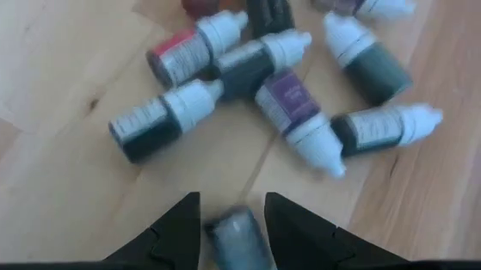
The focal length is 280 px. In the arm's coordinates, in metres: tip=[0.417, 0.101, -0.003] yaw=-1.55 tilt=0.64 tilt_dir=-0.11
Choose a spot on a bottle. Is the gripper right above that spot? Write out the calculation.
Bottle: at (145, 130)
Going straight down, the gripper lands at: (230, 204)
Gap right in the image ≈ -0.034 m
Gap up in the image ≈ 0.025 m
Image right, in the arm's axes = (cos(yaw), sin(yaw)) = (cos(-1.55), sin(-1.55)) = (0.021, -1.000)
Image up, in the arm's axes = (-sin(yaw), cos(yaw)) = (1.000, 0.021)
Move = gap right × image right + gap up × image up = -0.034 × (0.021, -1.000) + 0.025 × (1.000, 0.021) = (0.024, 0.035) m
New position = tip + move = (0.417, 0.101) + (0.024, 0.035) = (0.441, 0.136) m
Length of the move = √(0.024² + 0.035²) = 0.042 m
Lined up (within 0.02 m)? 0.042 ≥ 0.02, so no
